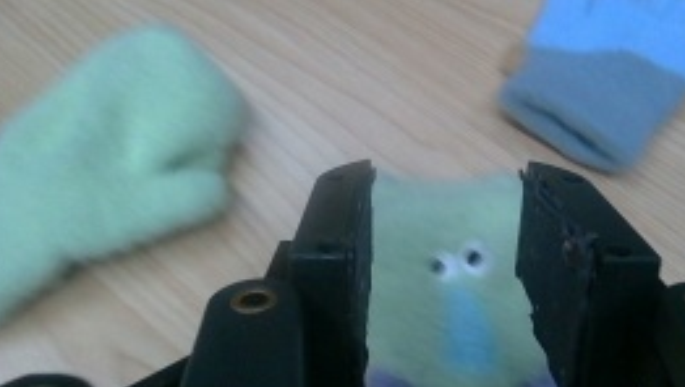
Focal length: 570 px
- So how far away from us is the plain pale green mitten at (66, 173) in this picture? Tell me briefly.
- 19 cm from the camera.
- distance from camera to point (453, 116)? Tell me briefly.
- It's roughly 23 cm from the lens.
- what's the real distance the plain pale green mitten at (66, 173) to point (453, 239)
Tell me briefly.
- Approximately 12 cm.
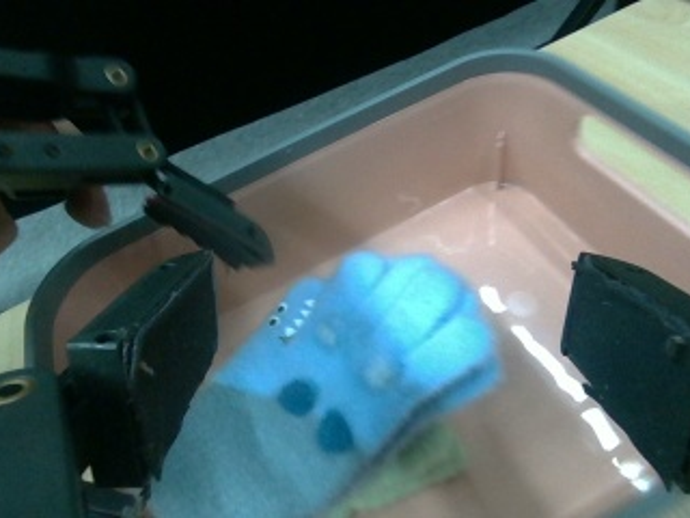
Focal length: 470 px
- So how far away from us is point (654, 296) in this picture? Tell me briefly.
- 7 cm from the camera.
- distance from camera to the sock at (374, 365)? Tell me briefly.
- It's roughly 17 cm from the lens.
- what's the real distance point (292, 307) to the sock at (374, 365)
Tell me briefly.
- Approximately 5 cm.
